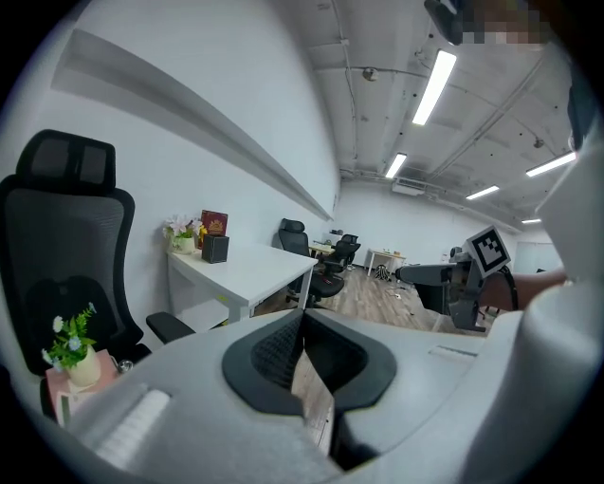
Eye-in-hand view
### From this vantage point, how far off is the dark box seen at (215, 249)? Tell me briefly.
Close to 56 cm.

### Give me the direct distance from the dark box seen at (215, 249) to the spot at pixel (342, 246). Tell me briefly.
Around 216 cm, point to point.

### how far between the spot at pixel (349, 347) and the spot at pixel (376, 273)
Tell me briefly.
It comes to 453 cm.

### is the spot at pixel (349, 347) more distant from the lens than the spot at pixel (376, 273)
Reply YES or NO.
NO

